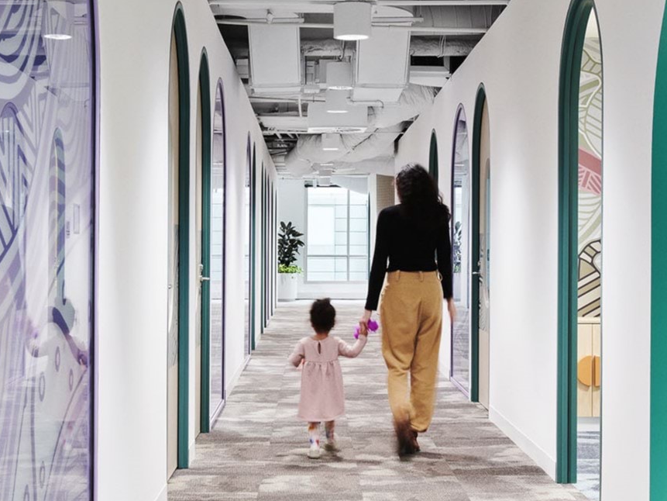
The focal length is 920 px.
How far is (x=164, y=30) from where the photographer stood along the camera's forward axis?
405 centimetres

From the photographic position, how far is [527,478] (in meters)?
4.72

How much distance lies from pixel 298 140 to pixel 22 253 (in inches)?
516

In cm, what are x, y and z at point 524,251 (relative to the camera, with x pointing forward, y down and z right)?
(552, 1, 113)

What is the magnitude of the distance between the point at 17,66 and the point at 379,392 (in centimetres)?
604

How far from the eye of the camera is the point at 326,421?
530 cm

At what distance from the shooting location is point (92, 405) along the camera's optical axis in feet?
8.94

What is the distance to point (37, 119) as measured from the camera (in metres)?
2.12

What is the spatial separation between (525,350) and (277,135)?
9.99m

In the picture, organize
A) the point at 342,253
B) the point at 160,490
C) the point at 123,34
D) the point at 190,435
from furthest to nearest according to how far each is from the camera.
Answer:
the point at 342,253 > the point at 190,435 > the point at 160,490 > the point at 123,34

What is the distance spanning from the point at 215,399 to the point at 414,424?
6.26 feet

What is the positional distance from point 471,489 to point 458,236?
517cm

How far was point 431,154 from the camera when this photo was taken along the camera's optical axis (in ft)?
32.3

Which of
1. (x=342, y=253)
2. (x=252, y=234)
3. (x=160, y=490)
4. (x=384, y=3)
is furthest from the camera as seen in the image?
(x=342, y=253)

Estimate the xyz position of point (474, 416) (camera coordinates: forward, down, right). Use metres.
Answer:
(6.54, 1.18, 1.00)

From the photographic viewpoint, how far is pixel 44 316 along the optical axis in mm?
2187

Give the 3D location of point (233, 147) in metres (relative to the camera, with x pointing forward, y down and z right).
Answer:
(7.53, -0.85, -0.82)

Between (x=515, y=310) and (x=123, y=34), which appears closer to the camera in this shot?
(x=123, y=34)

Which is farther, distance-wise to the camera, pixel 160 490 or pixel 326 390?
pixel 326 390

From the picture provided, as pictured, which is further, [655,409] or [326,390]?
[326,390]

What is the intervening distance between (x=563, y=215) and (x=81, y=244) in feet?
9.28

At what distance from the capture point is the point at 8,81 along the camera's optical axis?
1.89 m

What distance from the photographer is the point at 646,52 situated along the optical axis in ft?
11.2
